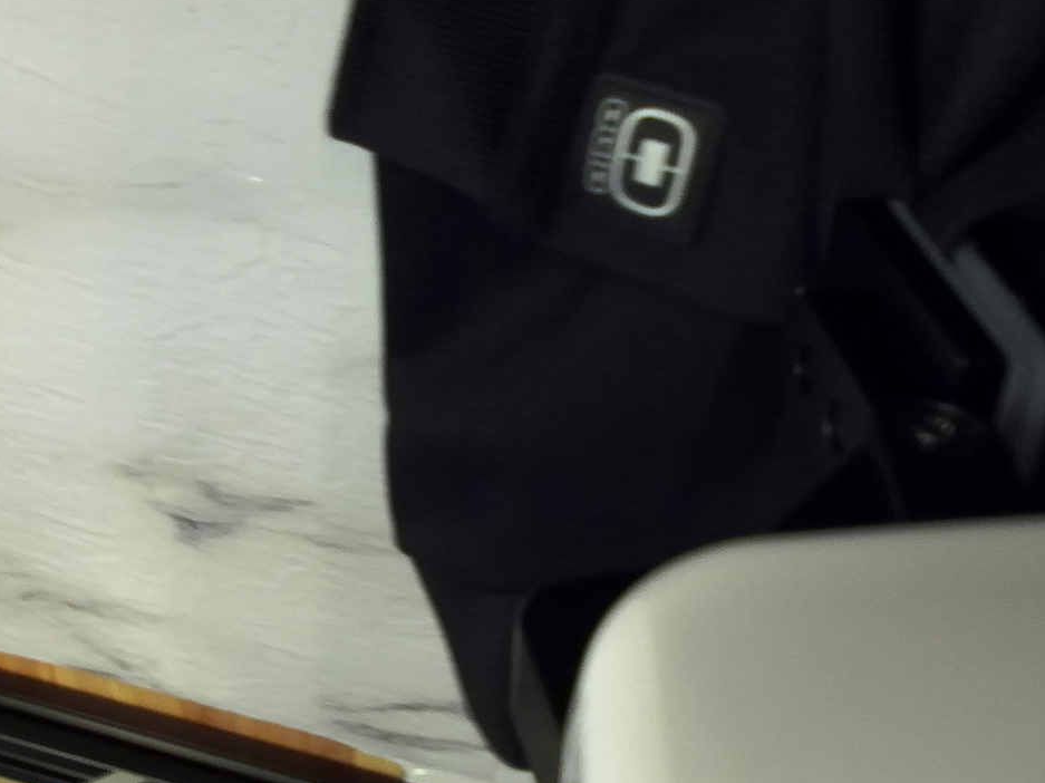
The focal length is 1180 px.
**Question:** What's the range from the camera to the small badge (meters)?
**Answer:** 0.181

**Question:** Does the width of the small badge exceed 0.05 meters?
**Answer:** No.

